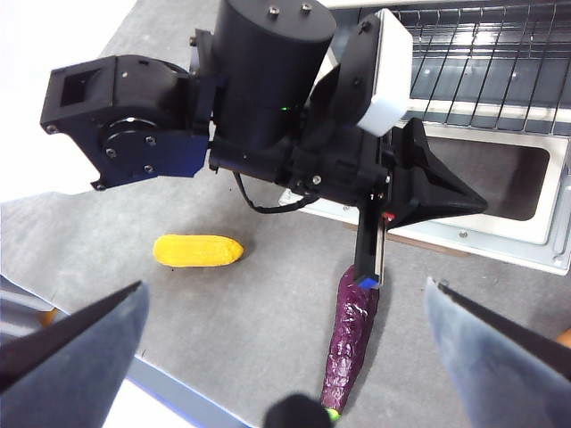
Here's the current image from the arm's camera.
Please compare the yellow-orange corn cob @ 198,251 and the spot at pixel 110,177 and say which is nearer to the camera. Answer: the spot at pixel 110,177
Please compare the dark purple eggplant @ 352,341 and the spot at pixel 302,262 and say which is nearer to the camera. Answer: the dark purple eggplant @ 352,341
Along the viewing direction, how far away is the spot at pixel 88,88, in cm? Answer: 21.1 centimeters
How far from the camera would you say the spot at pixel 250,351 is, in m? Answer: 0.464 meters
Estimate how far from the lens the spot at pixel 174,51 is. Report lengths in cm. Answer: 81.2 centimeters
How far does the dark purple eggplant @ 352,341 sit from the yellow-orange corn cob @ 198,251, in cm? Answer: 22.8 centimeters
